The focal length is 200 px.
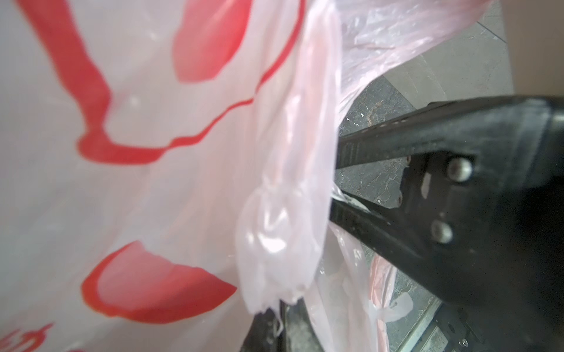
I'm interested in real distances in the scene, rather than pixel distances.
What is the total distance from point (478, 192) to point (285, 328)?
0.07 meters

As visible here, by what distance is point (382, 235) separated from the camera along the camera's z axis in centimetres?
8.4

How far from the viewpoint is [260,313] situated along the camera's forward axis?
6.4 cm

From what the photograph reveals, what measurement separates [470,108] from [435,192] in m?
0.03

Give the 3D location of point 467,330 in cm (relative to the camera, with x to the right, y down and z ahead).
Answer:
(27.7, 22.7, 29.3)

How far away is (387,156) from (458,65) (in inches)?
24.91

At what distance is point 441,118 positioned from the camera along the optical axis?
0.203 feet

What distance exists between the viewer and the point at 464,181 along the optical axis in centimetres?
6.4

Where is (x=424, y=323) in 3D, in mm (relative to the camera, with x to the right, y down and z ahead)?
(208, 213, 288)

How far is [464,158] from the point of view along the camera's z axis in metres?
0.06

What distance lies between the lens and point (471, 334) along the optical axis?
0.945 ft

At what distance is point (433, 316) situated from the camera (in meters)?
0.30

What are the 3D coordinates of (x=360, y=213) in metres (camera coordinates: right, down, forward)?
(0.036, 0.019, 0.089)

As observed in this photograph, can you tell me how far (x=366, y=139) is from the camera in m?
0.07

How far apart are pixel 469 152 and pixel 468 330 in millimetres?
393

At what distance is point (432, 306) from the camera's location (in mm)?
303

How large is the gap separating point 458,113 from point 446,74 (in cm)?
64.0
